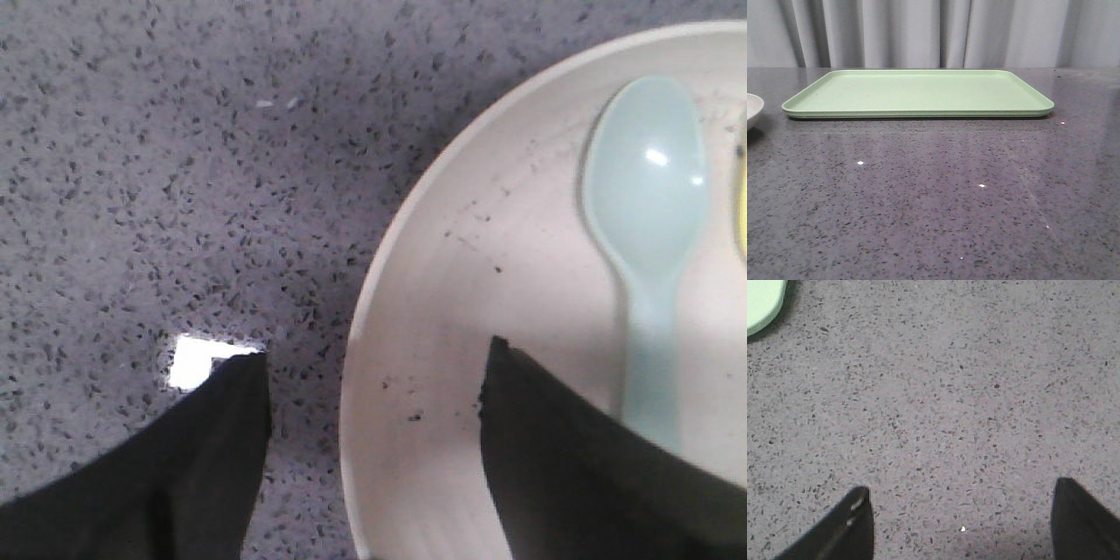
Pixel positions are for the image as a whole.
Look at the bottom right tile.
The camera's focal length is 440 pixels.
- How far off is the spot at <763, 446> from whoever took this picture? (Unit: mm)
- 265 mm
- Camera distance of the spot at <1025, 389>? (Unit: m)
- 0.276 m
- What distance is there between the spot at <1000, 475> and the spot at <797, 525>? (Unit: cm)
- 11.0 cm
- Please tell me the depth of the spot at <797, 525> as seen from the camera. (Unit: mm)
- 240 mm
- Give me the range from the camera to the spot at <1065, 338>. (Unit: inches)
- 11.6 in
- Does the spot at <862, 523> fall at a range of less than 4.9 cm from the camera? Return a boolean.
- false
